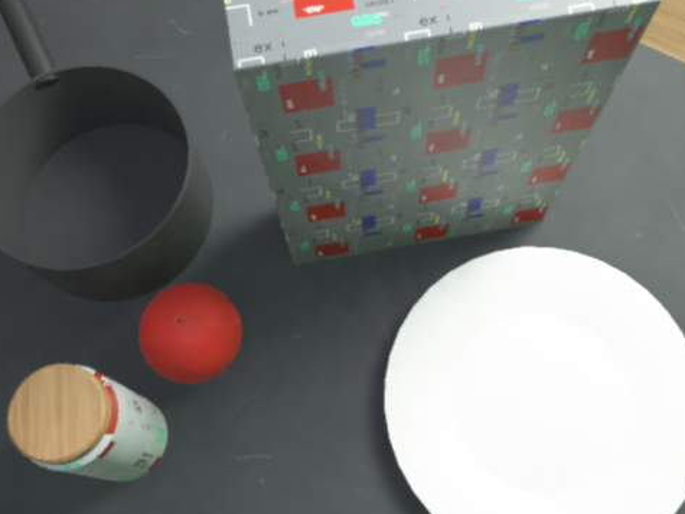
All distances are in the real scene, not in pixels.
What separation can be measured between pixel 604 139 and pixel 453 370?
0.809ft

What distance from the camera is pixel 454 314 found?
25.21 inches

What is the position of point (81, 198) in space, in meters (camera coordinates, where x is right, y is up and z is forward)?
(-0.224, 0.050, 0.694)

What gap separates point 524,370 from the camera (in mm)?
631

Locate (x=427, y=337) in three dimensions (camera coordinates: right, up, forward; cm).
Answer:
(6.7, -6.3, 63.4)

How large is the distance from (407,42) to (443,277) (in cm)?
28.9

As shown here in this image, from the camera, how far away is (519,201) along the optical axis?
0.616 meters

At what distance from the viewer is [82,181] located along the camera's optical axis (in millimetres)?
699

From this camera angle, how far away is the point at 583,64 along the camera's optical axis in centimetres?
43.3

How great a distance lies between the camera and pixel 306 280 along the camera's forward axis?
26.23 inches

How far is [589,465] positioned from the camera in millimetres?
606

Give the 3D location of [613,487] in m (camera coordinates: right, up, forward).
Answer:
(0.202, -0.171, 0.597)

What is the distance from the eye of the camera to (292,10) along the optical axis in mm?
393

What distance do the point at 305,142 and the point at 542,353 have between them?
28.5cm

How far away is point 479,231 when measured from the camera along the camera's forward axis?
668mm
